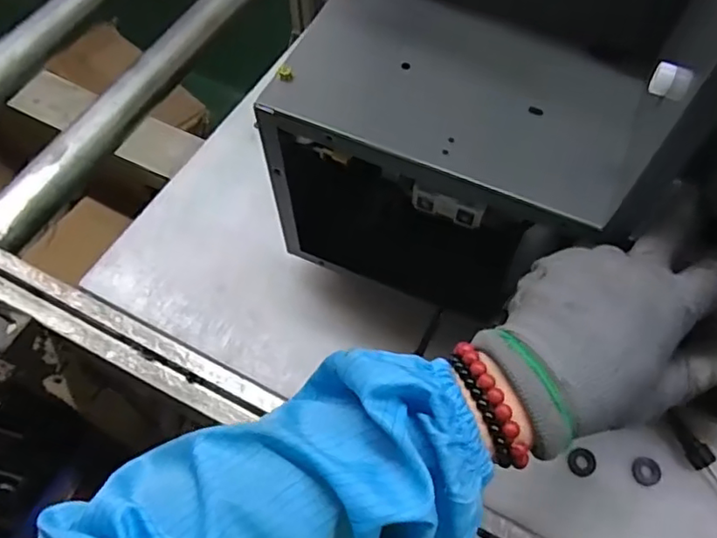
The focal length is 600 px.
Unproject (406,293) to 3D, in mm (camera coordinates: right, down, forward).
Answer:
(40, 20, 504)

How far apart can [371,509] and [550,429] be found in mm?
89

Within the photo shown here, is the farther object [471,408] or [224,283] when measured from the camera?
[224,283]

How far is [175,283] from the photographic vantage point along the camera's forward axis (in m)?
0.56

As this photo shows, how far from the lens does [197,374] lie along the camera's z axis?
0.52m

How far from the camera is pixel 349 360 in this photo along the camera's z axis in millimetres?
286

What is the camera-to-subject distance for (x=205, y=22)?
2.414 ft

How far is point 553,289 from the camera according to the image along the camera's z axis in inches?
11.83

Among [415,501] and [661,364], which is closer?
[415,501]

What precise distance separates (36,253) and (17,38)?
0.48 meters

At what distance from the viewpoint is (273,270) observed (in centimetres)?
55.1

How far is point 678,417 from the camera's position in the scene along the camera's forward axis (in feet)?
1.58

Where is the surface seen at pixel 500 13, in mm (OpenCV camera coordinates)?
(98, -176, 409)

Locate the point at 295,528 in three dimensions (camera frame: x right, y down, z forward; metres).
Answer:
(-0.027, 0.114, 0.269)

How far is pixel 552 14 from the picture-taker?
0.40 m

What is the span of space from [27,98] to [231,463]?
90.2 centimetres

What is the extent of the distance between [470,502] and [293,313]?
0.973ft

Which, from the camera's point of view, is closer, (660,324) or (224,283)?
(660,324)

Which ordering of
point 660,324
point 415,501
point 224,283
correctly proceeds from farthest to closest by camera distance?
point 224,283, point 660,324, point 415,501

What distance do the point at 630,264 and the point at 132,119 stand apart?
23.20 inches

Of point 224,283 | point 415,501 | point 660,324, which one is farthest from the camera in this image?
point 224,283

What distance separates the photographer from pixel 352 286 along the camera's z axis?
52.2cm

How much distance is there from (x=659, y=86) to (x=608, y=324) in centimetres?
12.3
